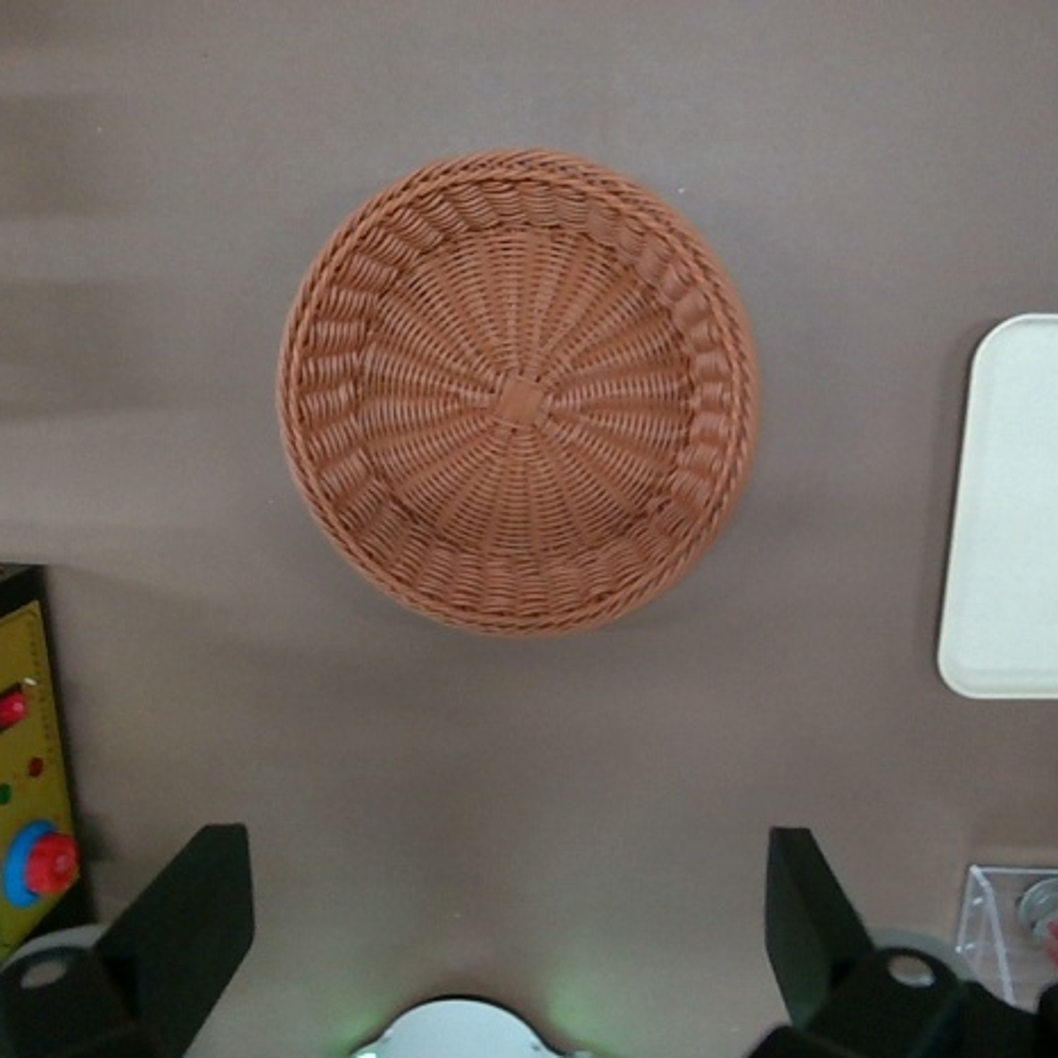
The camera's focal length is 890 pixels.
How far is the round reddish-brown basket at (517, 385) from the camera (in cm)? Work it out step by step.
Real span ~ 29.0 cm
Edge pixels: (517, 151), (517, 633)
Span in the image = 633 - 151 = 482 px
Depth = focal length * real span / span in the image = 890 * 29.0 / 482 = 53.5 cm
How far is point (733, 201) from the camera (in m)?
0.549
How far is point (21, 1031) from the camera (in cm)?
9.4
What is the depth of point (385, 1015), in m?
0.732
